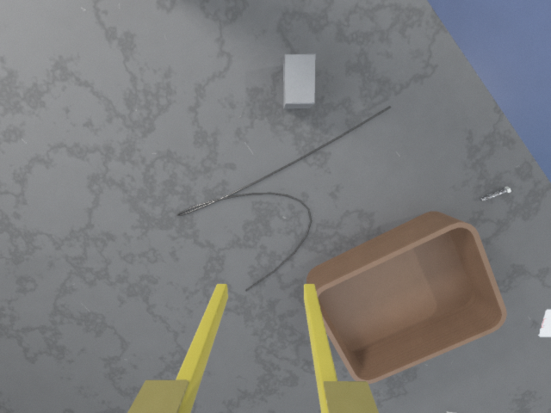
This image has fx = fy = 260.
[request] Camera-to-block near <299, 81> range? Round it. Don't use digits.
[reply] thirty-one centimetres
[request] From where this photo was taken, how far away is the bin near <408, 296>? Round it. Don't use digits.
[reply] forty-three centimetres
[request] How far back from the lens is the bolt near <496, 194>? Round it. Don't use digits.
[reply] thirty-eight centimetres
[request] How far is the spot at pixel <138, 213> from where the picture was taken? Round it. Don't use digits.
[reply] thirty-nine centimetres
[request] So how far is the bin near <408, 296> from the bolt near <496, 194>? Round it. Don't use digits.
[reply] twenty centimetres
[request] what depth is the spot at pixel <516, 335> at
Round it. Don't use digits.
[reply] forty-five centimetres
[request] Report the depth value at the spot at pixel <383, 335>. Round it. Don't use digits.
[reply] forty-four centimetres
[request] How far is the spot at pixel <259, 240> from where the picture was taken? Round it. Don't use digits.
[reply] forty centimetres
